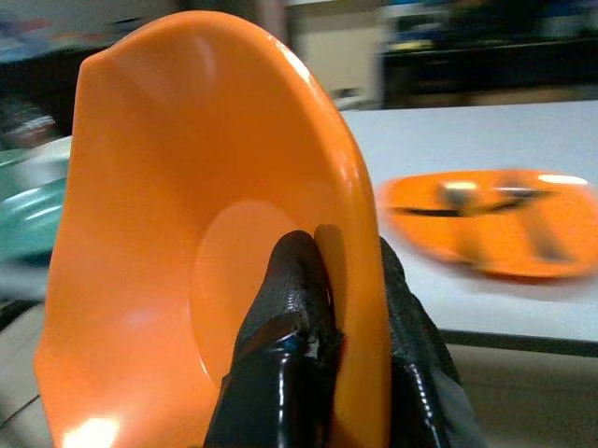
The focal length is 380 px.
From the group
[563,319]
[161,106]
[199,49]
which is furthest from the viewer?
[563,319]

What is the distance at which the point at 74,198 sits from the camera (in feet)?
0.557

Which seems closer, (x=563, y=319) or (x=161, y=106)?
(x=161, y=106)

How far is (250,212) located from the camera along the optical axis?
13.6 centimetres

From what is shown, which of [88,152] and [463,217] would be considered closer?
[88,152]

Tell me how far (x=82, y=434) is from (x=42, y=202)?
0.426 m

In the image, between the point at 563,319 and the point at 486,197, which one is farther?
the point at 486,197

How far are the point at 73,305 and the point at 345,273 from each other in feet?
0.551

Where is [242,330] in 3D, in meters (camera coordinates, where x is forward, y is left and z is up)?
(0.065, 0.010, -0.019)

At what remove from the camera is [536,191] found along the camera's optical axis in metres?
0.415

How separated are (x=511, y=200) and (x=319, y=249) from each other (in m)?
0.399

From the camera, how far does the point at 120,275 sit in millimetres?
179

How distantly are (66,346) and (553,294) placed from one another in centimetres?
33.4

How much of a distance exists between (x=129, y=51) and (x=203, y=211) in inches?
2.57

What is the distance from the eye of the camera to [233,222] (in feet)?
0.480

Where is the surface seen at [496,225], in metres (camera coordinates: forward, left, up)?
(0.376, -0.197, -0.004)

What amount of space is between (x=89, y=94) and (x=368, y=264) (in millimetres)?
129

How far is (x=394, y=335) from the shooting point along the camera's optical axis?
0.061 meters

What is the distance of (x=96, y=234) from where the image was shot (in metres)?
0.176

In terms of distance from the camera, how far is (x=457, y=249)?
0.349m

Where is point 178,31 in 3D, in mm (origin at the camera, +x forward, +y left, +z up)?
(98, 31, 49)

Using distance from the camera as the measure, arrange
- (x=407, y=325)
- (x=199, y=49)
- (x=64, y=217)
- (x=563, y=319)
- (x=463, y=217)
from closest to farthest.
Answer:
(x=407, y=325) → (x=199, y=49) → (x=64, y=217) → (x=563, y=319) → (x=463, y=217)

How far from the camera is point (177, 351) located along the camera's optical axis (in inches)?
6.87
